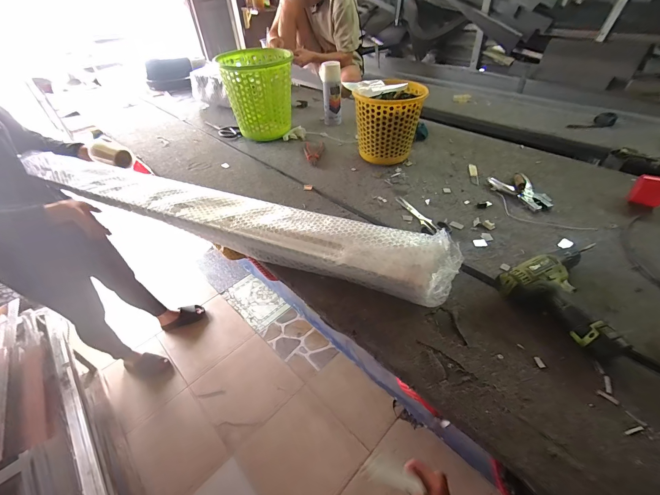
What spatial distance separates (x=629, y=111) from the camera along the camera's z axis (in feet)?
4.201

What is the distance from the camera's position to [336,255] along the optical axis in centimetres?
56.6

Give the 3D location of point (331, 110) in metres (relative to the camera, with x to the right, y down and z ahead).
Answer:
(0.005, -0.488, 1.079)

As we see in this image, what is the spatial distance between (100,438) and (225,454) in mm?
496

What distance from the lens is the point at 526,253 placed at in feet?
2.018

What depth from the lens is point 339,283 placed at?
0.576 meters

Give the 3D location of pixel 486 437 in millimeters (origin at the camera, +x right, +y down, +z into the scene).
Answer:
(204, 247, 394)

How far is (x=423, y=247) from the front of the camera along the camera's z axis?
53.5 centimetres

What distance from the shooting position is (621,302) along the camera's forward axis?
0.524 metres

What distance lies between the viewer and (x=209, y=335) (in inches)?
65.86

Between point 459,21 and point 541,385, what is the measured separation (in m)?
1.723

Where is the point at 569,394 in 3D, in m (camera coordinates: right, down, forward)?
(0.338, 0.207, 0.428)

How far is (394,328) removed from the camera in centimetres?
52.5

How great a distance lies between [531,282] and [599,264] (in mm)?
202

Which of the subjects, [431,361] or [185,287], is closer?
[431,361]

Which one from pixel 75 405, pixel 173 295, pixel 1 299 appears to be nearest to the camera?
pixel 75 405

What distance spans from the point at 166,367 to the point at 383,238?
1501mm

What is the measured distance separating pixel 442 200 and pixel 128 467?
1.499m

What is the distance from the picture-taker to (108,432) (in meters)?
1.254

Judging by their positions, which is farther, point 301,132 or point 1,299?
point 1,299

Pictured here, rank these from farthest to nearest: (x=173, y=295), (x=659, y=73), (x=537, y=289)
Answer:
(x=173, y=295) → (x=659, y=73) → (x=537, y=289)

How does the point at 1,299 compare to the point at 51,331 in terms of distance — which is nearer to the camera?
the point at 51,331

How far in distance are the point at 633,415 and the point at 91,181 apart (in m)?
1.227
